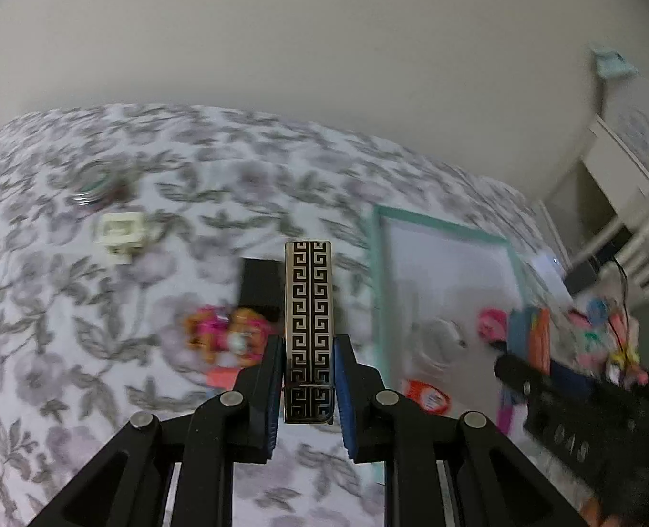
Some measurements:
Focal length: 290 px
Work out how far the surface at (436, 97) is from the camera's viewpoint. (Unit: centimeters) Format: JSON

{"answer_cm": 42.4}

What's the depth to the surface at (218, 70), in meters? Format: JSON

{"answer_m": 0.394}

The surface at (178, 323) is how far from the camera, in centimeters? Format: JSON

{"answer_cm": 23.3}

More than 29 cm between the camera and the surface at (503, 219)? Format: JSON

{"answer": true}

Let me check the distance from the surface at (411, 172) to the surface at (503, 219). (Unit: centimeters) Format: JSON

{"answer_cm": 19.2}

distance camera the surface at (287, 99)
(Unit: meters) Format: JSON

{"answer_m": 0.443}

